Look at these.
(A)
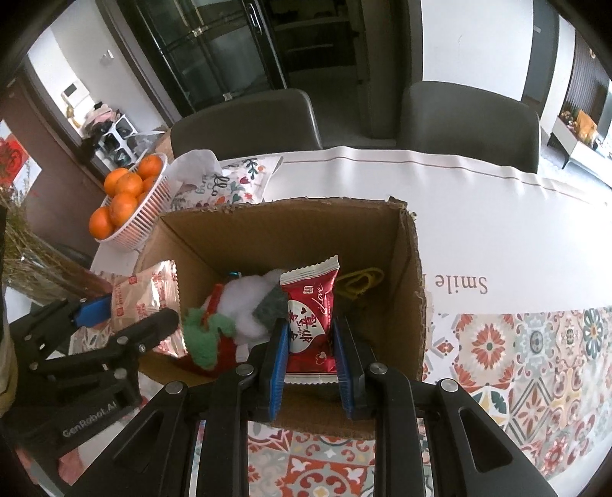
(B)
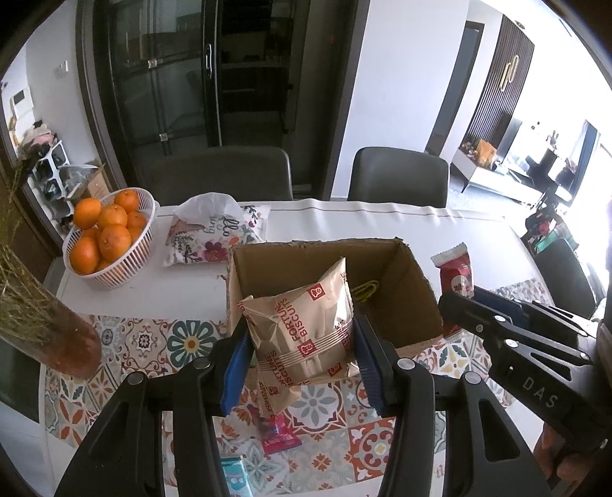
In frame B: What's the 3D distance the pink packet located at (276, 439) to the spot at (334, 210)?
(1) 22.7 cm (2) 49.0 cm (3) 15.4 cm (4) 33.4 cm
(2)
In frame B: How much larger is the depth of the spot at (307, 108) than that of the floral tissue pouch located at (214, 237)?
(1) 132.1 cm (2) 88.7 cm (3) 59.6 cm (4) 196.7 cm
(2)
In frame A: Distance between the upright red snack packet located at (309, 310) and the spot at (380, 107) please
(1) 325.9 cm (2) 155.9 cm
(2)
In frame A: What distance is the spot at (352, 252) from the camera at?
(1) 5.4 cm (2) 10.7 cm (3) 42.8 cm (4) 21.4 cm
(4)
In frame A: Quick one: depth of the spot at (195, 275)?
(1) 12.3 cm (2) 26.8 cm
(2)
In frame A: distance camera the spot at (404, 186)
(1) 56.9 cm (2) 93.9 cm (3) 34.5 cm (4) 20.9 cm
(3)
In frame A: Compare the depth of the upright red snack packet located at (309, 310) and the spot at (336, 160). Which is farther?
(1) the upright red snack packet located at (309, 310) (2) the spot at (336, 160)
(2)
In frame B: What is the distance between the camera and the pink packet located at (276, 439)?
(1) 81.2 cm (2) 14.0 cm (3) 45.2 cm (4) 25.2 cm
(4)
